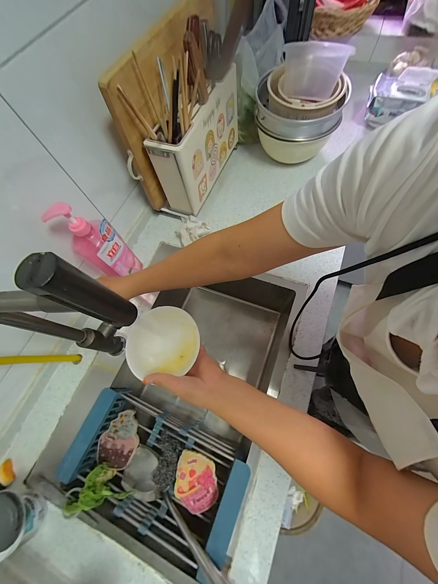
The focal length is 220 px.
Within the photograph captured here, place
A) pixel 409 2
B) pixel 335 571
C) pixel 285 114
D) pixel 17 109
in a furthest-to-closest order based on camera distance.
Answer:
pixel 335 571, pixel 409 2, pixel 285 114, pixel 17 109

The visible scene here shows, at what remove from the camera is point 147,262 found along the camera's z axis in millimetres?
651

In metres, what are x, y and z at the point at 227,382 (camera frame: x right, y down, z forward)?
(0.013, 0.131, 0.313)

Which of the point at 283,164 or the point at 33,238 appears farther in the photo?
the point at 283,164

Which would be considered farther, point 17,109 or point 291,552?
point 291,552

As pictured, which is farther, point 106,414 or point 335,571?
point 335,571

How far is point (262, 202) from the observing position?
700mm

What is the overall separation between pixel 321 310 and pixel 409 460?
0.368 m

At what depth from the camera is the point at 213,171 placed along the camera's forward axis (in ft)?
2.139

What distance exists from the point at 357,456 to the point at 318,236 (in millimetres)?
262

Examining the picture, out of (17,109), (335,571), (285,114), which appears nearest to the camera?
(17,109)

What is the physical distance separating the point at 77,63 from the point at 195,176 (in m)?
0.282

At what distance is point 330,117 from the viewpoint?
22.48 inches

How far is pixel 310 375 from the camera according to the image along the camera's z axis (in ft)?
1.576

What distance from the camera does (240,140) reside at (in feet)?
2.568

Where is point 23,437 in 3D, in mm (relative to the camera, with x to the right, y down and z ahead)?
(-452, 335, 498)

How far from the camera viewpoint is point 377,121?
2.462 ft

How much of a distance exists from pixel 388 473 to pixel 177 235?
0.646 metres

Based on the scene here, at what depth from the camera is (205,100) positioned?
507mm

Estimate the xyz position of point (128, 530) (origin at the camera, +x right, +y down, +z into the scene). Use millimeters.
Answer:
(-178, 471, 425)

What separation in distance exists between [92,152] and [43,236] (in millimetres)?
232

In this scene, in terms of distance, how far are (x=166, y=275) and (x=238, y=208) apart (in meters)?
0.440

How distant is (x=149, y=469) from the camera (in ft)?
1.716
